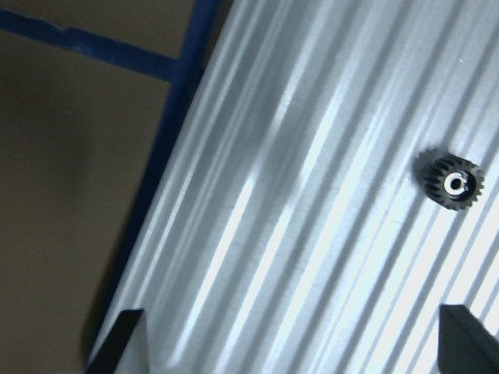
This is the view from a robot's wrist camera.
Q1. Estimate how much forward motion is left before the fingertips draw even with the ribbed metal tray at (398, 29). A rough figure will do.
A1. 5 cm

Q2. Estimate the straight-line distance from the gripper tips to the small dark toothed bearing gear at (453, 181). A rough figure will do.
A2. 9 cm

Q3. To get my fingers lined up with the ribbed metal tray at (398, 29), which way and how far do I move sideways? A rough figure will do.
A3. 5 cm right

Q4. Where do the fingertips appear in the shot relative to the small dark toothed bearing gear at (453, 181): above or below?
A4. below

